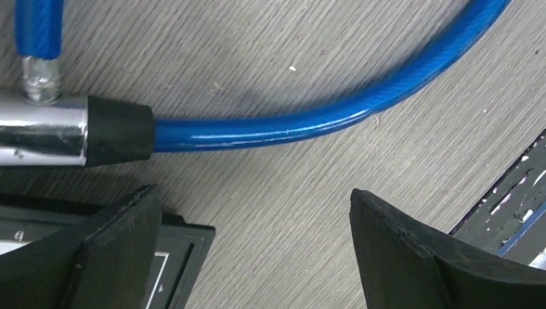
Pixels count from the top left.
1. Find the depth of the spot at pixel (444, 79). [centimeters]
20.2 centimeters
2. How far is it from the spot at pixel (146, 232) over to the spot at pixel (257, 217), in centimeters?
7.5 centimeters
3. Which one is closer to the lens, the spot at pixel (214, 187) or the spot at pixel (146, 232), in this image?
The spot at pixel (146, 232)
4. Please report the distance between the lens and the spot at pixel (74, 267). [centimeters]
8.1 centimeters
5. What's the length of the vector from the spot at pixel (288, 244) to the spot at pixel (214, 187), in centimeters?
5.9 centimeters
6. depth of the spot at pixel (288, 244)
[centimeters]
21.5 centimeters
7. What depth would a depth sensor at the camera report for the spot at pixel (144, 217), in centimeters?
12.7 centimeters
